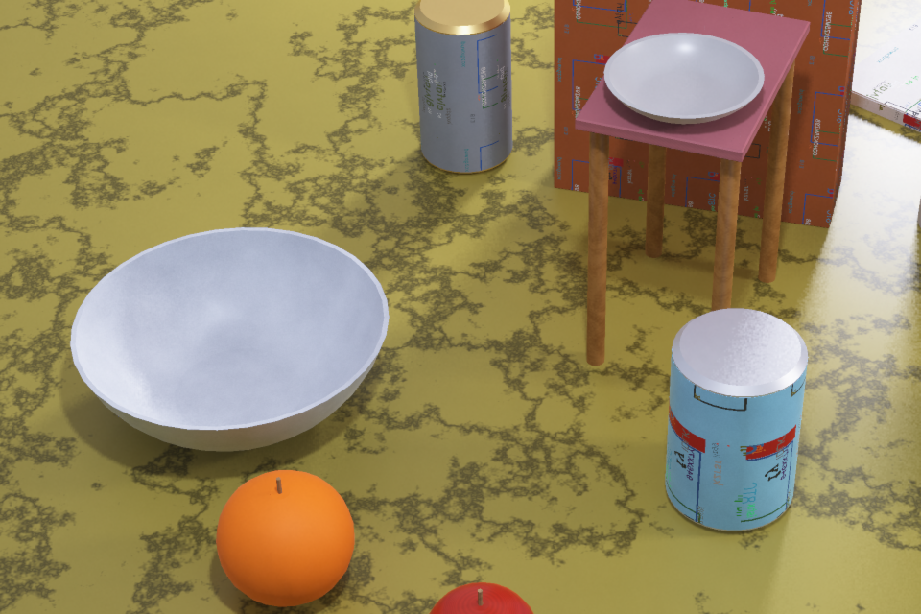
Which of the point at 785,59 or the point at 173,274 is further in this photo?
the point at 173,274

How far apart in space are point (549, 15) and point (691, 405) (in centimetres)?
57.6

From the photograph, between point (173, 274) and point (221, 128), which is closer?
point (173, 274)

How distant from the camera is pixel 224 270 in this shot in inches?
49.77

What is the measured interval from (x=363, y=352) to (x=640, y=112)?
238mm

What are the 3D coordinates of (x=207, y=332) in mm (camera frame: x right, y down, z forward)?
(-162, 16, 1257)

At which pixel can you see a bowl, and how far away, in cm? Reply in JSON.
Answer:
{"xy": [684, 77], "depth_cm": 113.6}

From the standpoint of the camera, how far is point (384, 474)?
1165 millimetres

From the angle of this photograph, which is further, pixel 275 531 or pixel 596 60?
pixel 596 60

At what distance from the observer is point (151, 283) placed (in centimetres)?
124.7

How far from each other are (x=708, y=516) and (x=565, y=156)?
344 millimetres

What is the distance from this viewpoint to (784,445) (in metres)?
1.085

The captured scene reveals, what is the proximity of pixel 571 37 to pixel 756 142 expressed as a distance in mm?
142

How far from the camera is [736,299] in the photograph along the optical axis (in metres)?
1.282

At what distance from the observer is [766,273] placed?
4.233 feet

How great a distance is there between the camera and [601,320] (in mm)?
1213

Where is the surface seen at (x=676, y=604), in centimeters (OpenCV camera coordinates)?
(11.9, 16.3, 107.8)

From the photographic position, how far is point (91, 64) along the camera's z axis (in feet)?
5.024
